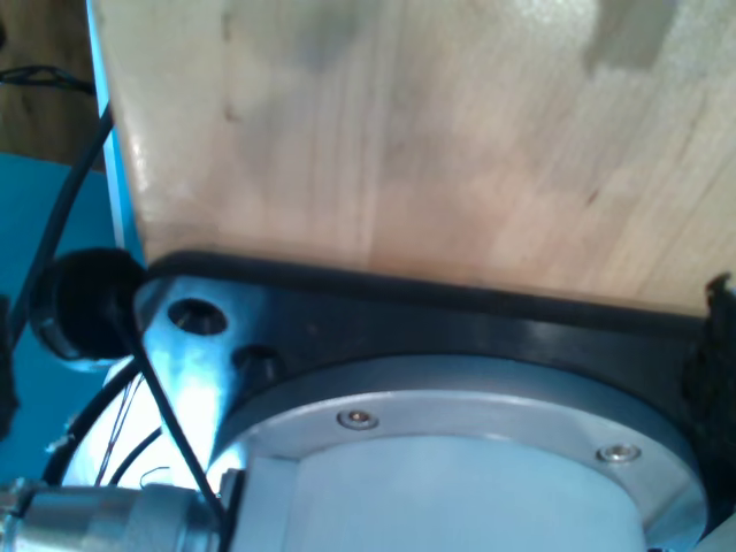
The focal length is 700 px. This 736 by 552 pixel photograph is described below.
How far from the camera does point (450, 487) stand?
133 millimetres

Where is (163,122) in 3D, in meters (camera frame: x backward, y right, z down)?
(-0.112, -0.032, -0.025)

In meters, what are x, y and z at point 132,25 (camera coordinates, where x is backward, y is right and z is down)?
(-0.100, -0.033, -0.036)

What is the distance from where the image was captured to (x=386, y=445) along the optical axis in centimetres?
14.1

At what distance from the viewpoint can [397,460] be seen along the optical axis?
13.8 cm

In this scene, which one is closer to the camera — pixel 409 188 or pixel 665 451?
pixel 409 188

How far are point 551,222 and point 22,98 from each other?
45.70 inches

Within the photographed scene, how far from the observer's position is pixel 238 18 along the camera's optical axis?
0.322 feet

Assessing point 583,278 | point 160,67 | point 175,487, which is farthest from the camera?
point 175,487

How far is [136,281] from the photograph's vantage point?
15.0 cm

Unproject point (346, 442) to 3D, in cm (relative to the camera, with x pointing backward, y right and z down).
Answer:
(-14.5, -0.4, 3.4)

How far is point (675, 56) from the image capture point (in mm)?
97

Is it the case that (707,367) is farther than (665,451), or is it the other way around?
(665,451)

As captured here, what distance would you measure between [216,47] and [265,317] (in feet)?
0.18

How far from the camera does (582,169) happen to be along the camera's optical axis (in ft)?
0.37

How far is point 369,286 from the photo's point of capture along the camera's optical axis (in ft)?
0.44

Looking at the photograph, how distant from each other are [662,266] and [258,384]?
0.08 m

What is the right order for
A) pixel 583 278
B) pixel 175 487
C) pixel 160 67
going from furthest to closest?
1. pixel 175 487
2. pixel 583 278
3. pixel 160 67

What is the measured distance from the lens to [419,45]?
9.9 centimetres

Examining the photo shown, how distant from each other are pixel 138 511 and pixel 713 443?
115 mm

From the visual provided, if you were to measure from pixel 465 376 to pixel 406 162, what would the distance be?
0.04 metres

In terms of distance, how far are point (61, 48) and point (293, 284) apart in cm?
103.5

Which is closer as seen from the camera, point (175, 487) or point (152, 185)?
point (152, 185)
